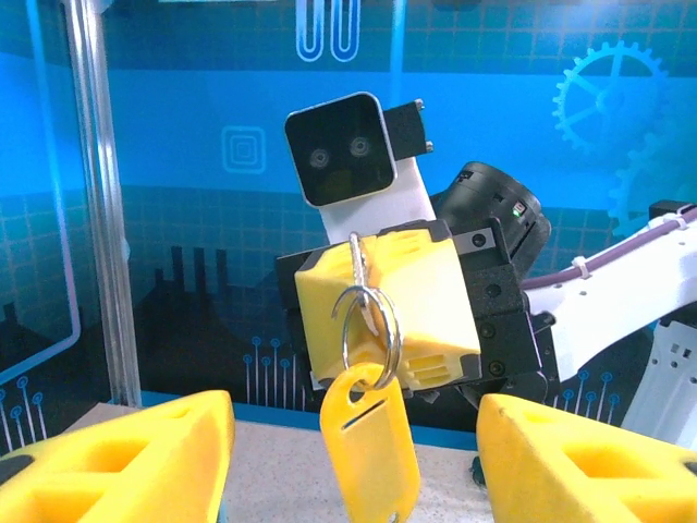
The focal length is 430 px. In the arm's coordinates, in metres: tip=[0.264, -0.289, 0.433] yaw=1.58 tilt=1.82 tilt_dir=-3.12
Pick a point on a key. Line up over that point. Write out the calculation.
Key: pixel (359, 268)
Spot straight below the gripper: (354, 416)
Gap right in the picture ~ 0.000 m
Gap up in the picture ~ 0.026 m
Picture right, in the arm's axes = (cos(yaw), sin(yaw)) = (cos(1.58), sin(1.58)) = (-0.009, 1.000)
Picture up, in the arm's axes = (-sin(yaw), cos(yaw)) = (-1.000, -0.009)
Move = gap right * picture right + gap up * picture up = 0.000 * (-0.009, 1.000) + 0.026 * (-1.000, -0.009) = (-0.026, 0.000) m
Target = tip + move = (0.264, -0.289) + (-0.026, 0.000) = (0.238, -0.289) m
Length of the move = sqrt((-0.026)**2 + 0.000**2) = 0.026 m
Lined up before the move (within 0.02 m)? 0.026 >= 0.02, so no
